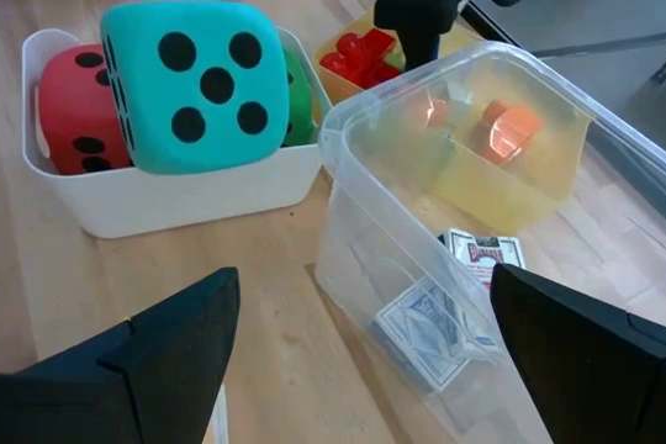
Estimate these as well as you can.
Fingertips to the white bin at x=167, y=185, what's the distance?
Approximately 18.9 cm.
